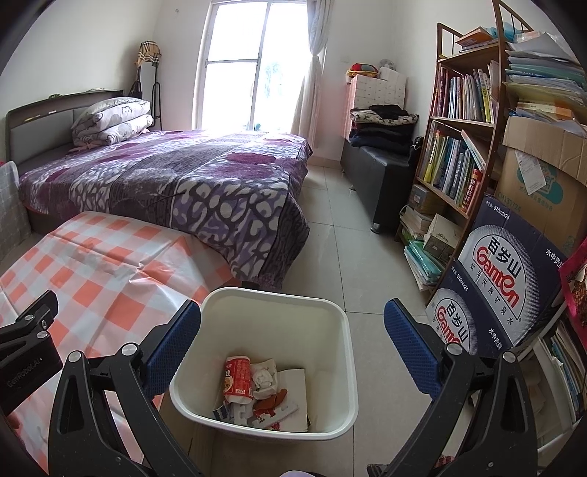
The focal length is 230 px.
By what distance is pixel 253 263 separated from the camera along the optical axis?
520 mm

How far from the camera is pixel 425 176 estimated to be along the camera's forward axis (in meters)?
0.89

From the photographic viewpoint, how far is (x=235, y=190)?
0.52 meters

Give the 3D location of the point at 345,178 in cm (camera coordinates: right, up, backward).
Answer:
(51.7, 60.7, -215.3)

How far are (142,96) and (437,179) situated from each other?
117.84 inches

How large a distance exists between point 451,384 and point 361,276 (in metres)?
0.86

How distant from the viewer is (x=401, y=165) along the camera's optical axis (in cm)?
98.9

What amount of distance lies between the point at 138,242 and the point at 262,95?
2.42m

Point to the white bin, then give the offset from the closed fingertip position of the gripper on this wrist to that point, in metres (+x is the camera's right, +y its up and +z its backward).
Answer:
(341, 367), offset (0.067, -0.146, -0.152)

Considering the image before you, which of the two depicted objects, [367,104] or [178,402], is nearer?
[178,402]

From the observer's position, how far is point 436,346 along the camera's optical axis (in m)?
0.07

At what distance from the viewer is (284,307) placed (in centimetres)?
36.5

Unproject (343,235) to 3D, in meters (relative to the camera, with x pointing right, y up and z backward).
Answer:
(0.254, 0.022, -1.138)

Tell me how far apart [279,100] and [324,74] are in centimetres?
59.8

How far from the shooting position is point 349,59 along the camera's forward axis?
1.80 meters

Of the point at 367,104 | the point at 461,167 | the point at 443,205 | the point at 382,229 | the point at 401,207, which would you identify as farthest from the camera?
the point at 367,104

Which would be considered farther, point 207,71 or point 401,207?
point 207,71

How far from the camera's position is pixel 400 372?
0.50 metres
